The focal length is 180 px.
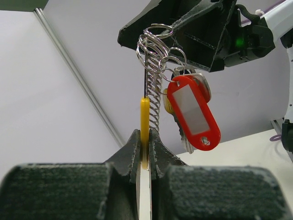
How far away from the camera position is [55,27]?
0.907 m

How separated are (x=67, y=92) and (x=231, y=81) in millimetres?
739

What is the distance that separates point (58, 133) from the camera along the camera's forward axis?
29.74 inches

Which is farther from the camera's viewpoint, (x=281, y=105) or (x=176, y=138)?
(x=176, y=138)

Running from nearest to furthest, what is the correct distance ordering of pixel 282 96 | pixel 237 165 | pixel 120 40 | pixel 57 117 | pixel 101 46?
pixel 120 40
pixel 237 165
pixel 282 96
pixel 57 117
pixel 101 46

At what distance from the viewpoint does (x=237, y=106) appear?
0.730 meters

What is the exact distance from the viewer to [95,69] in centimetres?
91.1

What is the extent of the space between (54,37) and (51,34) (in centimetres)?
2.1

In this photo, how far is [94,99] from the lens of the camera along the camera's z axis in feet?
3.210

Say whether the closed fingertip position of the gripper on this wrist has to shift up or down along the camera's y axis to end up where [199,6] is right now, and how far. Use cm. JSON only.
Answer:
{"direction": "up", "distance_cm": 12.0}

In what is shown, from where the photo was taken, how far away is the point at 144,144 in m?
0.109

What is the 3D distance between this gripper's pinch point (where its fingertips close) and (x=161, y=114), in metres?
0.718

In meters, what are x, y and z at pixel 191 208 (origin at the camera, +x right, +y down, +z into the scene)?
(0.007, 0.016, 0.030)

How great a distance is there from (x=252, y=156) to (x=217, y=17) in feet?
1.817

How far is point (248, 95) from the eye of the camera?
69.9 cm

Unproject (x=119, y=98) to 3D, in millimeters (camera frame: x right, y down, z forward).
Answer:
(-138, -69, 921)

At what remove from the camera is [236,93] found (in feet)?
2.337

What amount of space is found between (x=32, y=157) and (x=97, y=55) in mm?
525

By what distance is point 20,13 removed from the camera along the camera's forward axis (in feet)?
2.712

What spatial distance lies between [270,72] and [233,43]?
1.535 feet

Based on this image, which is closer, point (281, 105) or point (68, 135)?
point (281, 105)

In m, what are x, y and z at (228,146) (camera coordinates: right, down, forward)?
(0.326, 0.138, 0.710)

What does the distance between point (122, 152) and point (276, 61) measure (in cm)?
73.2

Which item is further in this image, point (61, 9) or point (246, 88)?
point (61, 9)

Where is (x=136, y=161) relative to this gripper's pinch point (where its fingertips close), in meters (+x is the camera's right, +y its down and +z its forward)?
(-0.005, 0.005, -0.064)

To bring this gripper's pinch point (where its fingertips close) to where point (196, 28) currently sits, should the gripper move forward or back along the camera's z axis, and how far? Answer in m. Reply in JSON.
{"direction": "forward", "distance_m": 0.032}

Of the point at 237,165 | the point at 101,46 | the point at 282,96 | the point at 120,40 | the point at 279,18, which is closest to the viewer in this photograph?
the point at 120,40
